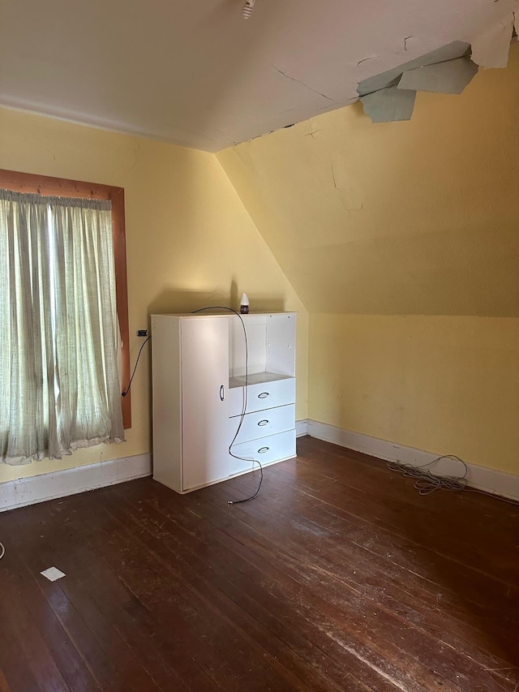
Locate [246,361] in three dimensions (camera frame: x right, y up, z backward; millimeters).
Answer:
(-106, -130, -3838)

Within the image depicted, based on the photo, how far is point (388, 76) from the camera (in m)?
2.18

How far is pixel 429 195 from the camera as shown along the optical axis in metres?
2.63

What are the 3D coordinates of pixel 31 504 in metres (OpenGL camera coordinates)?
(-1.45, -1.00, -2.88)

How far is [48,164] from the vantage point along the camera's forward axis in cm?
279

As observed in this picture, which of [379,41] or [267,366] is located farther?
[267,366]

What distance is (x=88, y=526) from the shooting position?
2.64 metres

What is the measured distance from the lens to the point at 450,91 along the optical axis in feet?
6.86

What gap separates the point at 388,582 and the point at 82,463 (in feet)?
6.77

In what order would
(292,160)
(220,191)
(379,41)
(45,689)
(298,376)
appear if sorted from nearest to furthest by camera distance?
(45,689), (379,41), (292,160), (220,191), (298,376)

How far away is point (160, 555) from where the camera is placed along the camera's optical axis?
2361mm

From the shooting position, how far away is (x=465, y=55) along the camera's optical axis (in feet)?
6.48

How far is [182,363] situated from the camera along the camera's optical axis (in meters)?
3.03

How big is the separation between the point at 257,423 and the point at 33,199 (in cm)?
214

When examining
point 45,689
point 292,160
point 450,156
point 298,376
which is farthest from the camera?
point 298,376

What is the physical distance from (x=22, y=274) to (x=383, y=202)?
2235mm

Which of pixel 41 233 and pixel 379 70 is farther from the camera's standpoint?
pixel 41 233

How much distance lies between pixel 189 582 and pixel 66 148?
262 cm

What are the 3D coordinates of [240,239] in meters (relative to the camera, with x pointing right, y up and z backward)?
(-0.16, 0.89, -3.82)

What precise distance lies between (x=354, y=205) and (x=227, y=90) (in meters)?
1.11

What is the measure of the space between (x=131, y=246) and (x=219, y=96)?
3.88 ft

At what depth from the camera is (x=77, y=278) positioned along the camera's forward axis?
288 centimetres

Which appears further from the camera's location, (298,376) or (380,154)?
(298,376)
